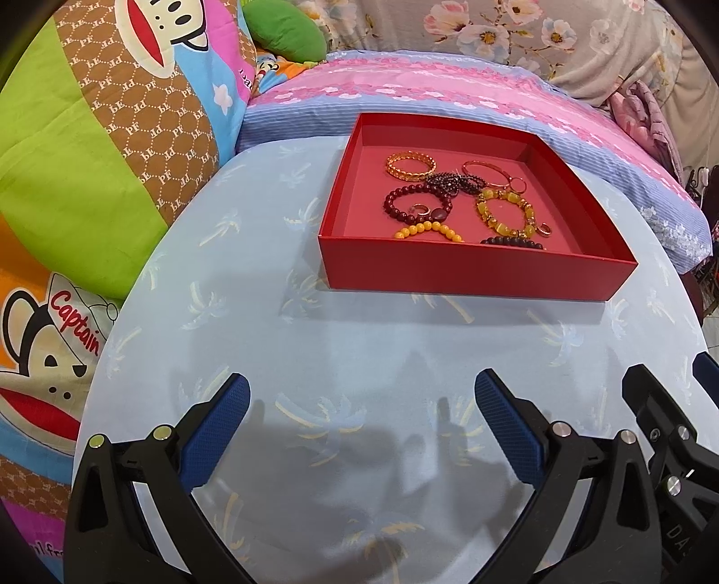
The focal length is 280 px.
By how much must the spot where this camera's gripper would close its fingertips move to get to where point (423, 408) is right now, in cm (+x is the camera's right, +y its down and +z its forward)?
(3.6, 3.0, 1.2)

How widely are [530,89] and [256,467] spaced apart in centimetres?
109.4

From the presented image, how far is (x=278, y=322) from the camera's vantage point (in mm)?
179

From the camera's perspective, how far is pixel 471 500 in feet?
0.352

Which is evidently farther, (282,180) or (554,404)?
(282,180)

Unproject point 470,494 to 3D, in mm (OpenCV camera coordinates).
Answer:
(59, 109, 109)

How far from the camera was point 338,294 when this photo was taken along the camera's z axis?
7.53 inches

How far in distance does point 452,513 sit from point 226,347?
0.564 feet

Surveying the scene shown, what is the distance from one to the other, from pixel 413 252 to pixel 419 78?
23.70 inches

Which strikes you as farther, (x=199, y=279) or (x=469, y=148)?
(x=469, y=148)

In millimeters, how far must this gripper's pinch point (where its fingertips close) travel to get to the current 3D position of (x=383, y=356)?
35

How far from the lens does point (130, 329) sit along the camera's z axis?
0.582 feet

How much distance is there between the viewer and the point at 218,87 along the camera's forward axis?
299 mm

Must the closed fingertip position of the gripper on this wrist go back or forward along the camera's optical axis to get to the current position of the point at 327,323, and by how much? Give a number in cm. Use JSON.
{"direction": "forward", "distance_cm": 4.7}

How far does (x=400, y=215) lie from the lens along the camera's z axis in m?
0.228

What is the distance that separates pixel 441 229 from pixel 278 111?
1.188ft

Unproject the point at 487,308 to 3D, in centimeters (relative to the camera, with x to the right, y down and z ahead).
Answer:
(8.8, 1.1, 17.7)

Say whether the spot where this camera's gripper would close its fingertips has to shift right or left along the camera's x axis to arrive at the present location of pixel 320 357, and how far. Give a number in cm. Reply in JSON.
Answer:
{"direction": "left", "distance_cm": 2.4}

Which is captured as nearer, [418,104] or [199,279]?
[199,279]

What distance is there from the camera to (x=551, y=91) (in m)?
0.663

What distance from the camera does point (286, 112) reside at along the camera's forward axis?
1.243 feet

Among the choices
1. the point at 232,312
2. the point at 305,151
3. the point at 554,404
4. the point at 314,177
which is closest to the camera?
the point at 554,404

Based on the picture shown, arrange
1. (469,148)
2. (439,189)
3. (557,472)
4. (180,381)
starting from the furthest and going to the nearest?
(469,148), (439,189), (180,381), (557,472)

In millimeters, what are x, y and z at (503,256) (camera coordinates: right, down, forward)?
(85, -21, 146)

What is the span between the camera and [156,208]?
0.241m

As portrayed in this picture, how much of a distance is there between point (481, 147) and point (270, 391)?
0.364 m

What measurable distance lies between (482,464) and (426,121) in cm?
35.2
